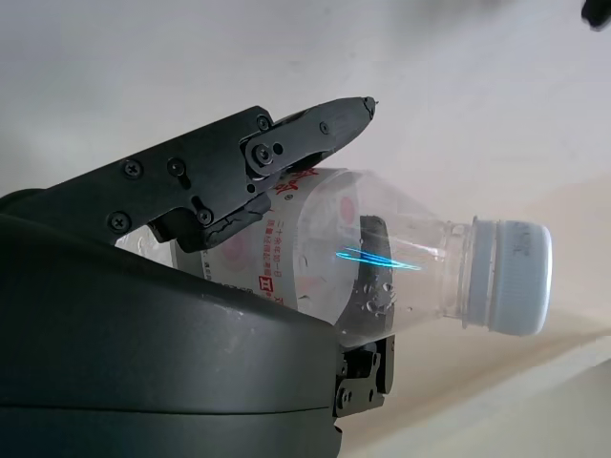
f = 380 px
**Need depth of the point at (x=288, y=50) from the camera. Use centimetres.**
21.5

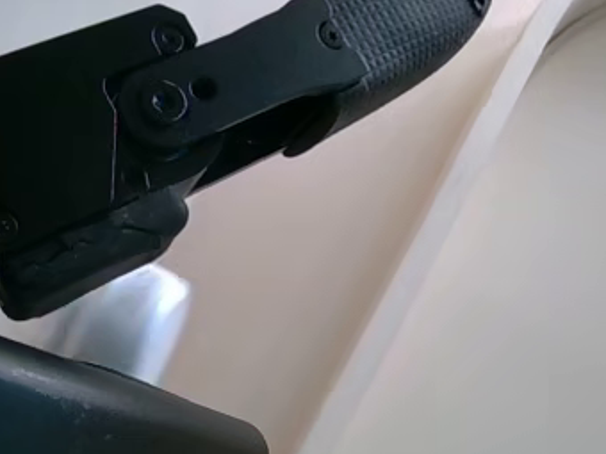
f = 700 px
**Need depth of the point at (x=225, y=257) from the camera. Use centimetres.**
99.2

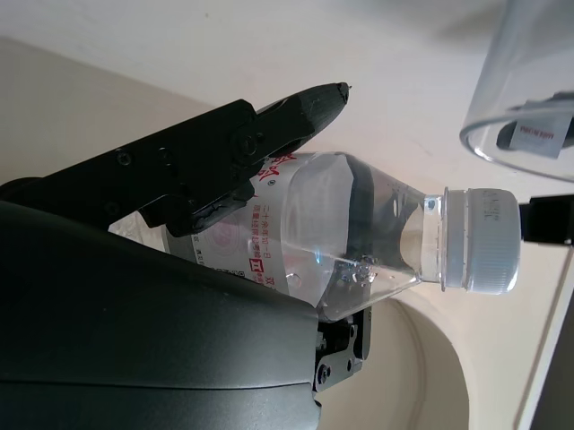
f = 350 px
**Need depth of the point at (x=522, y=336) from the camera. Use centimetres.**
75.4

